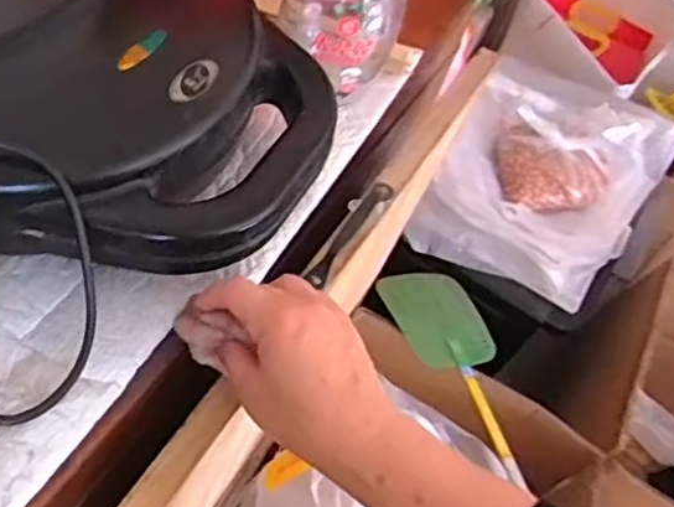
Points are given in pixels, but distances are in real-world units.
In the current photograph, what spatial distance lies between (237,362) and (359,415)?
8.3 centimetres

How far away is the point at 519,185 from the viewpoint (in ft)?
4.044

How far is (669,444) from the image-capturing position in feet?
4.522

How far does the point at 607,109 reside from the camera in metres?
1.262

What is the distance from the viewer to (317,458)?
0.401 meters

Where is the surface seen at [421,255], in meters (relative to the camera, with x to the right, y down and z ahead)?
(0.109, 0.000, 1.127)

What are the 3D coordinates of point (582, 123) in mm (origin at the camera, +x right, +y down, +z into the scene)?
(377, -217, 1303)

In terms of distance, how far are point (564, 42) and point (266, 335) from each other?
136.9 centimetres

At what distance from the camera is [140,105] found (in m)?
0.465

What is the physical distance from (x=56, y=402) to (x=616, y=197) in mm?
1003

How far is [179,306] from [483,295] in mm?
721

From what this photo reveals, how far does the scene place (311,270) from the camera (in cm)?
53.6

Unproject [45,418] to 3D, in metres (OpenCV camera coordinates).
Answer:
(-0.175, 0.100, 0.419)

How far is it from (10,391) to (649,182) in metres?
1.094

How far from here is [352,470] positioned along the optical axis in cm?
39.7

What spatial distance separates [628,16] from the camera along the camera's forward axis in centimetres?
173.1

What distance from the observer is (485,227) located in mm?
1099
